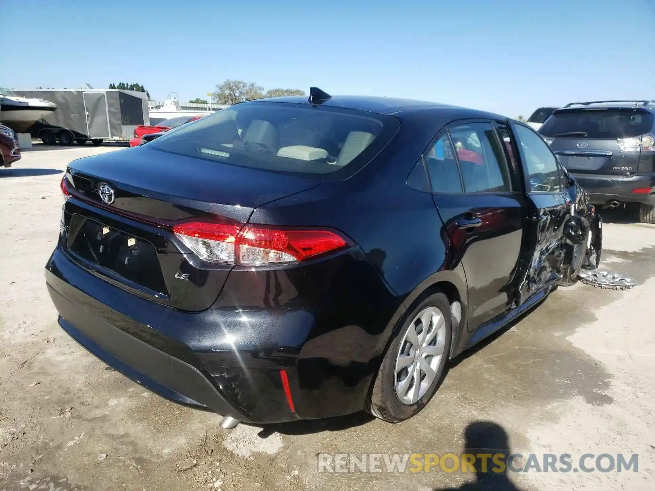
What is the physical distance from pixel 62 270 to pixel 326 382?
148 centimetres

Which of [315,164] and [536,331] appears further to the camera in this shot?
[536,331]

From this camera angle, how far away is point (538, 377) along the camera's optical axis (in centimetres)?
324

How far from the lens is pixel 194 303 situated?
1954mm

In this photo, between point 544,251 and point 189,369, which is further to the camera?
point 544,251

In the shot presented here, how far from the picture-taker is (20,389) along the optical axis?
9.12ft

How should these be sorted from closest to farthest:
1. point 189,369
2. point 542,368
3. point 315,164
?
point 189,369, point 315,164, point 542,368

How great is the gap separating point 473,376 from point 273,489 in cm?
160

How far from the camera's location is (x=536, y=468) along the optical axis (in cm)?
238

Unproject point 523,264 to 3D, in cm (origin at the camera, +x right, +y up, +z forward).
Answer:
(136, -13, 343)

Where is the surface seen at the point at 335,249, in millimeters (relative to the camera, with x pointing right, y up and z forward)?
(32, -17, 1979)

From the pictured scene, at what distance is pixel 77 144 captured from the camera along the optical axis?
2452 centimetres

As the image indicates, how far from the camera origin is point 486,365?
3355 mm

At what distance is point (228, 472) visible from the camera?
2.23 metres

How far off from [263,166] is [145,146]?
0.86 meters

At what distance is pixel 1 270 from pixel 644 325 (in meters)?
5.70

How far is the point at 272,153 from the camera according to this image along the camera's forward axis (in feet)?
8.34

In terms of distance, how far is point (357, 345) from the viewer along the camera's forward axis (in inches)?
82.2

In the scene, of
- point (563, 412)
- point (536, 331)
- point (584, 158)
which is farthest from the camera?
point (584, 158)

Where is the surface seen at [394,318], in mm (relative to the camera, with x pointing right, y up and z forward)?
(298, -328, 2205)

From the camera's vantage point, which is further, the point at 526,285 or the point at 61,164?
the point at 61,164

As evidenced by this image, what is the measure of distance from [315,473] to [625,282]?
4233 mm

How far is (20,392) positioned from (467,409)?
2.51 meters
